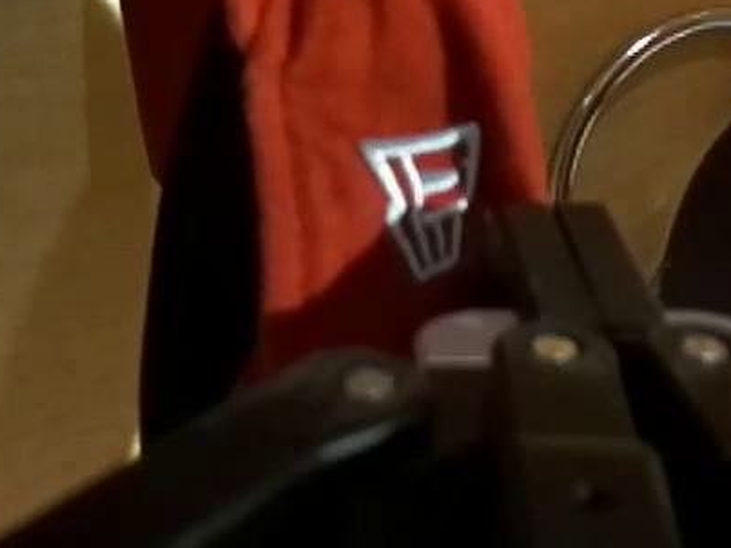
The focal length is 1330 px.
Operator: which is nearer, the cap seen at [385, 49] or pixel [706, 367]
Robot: Pixel [706, 367].
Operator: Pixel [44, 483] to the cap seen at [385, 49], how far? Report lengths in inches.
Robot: Approximately 11 in.
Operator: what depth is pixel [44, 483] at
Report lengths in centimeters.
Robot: Approximately 42 cm.
